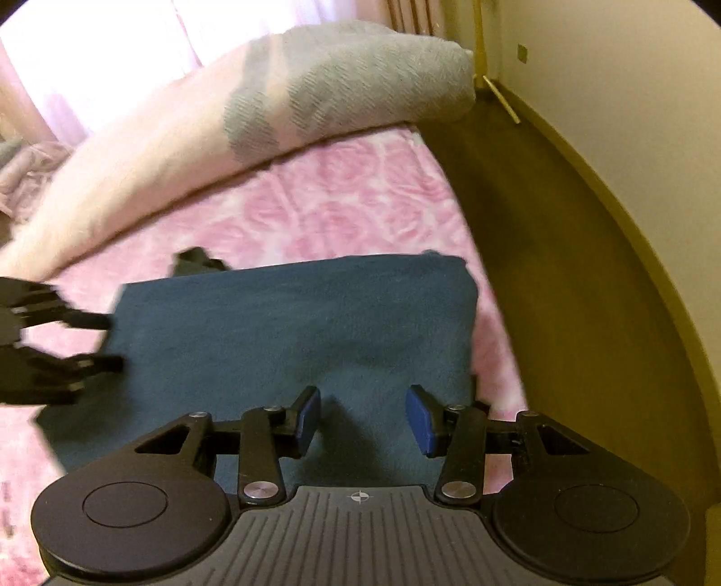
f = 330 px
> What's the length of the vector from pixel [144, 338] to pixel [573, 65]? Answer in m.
1.605 m
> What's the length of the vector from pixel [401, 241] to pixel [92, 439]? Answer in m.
0.348 m
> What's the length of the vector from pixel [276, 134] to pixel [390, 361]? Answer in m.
0.410 m
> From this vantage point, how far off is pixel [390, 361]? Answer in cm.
Depth: 17.2 cm.
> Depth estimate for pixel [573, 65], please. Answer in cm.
The depth is 87.5 cm.
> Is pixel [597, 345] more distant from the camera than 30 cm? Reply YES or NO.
YES
